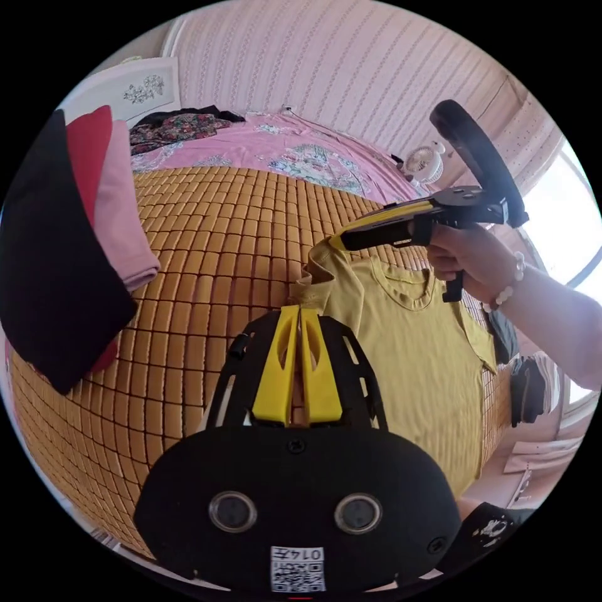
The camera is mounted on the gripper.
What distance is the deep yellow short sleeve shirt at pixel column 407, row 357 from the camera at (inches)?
Maybe 10.4 in.
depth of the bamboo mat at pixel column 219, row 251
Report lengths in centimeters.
Somewhere near 23.8 cm.
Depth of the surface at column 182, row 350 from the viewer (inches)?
Roughly 6.8 in from the viewpoint.
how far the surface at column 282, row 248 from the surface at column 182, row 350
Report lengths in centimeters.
roughly 20.5 cm
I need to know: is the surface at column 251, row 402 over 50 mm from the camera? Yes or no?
yes
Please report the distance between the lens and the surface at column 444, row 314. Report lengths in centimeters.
The camera is 34.6 cm from the surface at column 444, row 314.
